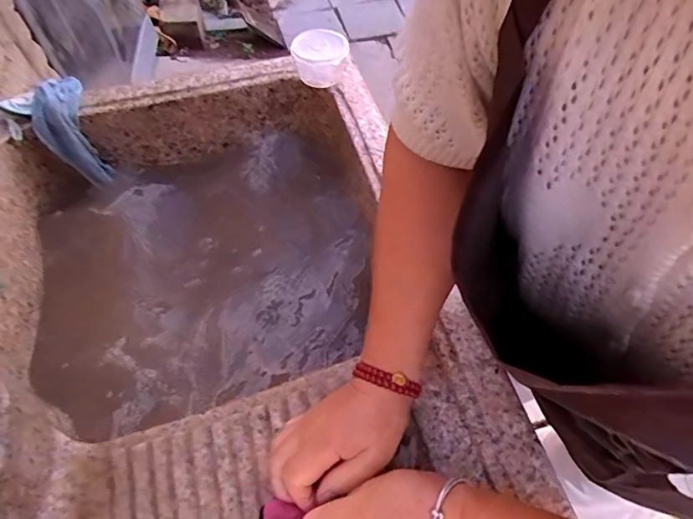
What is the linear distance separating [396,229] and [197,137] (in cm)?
46.4

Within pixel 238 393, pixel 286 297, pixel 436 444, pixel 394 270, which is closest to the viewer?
pixel 394 270

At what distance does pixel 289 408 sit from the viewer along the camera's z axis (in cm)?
47.5

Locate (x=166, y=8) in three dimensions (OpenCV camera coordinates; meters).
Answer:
(-0.682, -0.952, 1.822)

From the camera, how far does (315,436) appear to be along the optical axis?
1.284ft

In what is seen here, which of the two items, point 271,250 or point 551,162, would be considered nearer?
point 551,162

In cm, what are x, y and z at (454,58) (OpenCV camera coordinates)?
(5.8, -10.9, 26.0)

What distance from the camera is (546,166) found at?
0.209 metres

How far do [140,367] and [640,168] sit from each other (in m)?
0.545

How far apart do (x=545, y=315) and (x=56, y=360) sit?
1.851 ft

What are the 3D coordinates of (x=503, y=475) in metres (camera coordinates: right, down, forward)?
(0.127, 0.175, 0.388)

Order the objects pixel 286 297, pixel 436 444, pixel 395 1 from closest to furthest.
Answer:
pixel 436 444 → pixel 286 297 → pixel 395 1

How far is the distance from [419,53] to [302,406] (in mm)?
336

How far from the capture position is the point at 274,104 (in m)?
0.695

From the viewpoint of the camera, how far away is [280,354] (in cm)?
59.1

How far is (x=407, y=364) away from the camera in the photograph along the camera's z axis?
39.8cm

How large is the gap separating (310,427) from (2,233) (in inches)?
19.23

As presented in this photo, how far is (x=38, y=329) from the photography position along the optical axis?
0.594 metres

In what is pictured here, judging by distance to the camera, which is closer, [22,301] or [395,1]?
[22,301]

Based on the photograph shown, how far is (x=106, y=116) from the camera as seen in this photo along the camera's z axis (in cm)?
65.5

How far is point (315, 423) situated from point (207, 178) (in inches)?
18.15

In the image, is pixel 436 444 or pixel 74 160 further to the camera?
pixel 74 160

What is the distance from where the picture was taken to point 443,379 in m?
0.448
